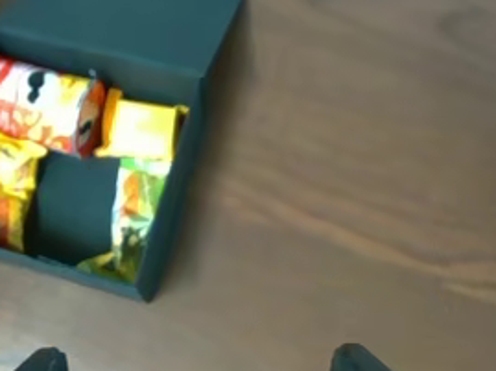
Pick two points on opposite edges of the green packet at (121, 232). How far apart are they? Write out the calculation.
Real size ≈ 10.8 cm
Opposite edges: (105, 274), (151, 161)
Apparent size = sqrt((151 - 105)^2 + (274 - 161)^2) = 122 px
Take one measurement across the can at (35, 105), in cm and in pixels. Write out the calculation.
Real size ≈ 6.3 cm
Opposite edges: (27, 140), (44, 68)
Apparent size = sqrt((44 - 27)^2 + (140 - 68)^2) = 74 px
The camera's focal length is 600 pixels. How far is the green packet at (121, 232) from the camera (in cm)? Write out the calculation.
Depth = focal length * real size / apparent size = 600 * 10.8 / 122 = 53.1 cm
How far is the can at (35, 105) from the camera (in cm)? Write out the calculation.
Depth = focal length * real size / apparent size = 600 * 6.3 / 74 = 51.1 cm
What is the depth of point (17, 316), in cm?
50.9
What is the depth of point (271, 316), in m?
0.501
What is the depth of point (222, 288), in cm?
51.1
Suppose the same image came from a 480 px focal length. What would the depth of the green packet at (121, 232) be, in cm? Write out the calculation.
Depth = focal length * real size / apparent size = 480 * 10.8 / 122 = 42.5 cm
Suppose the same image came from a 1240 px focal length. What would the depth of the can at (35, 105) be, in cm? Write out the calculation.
Depth = focal length * real size / apparent size = 1240 * 6.3 / 74 = 105.6 cm
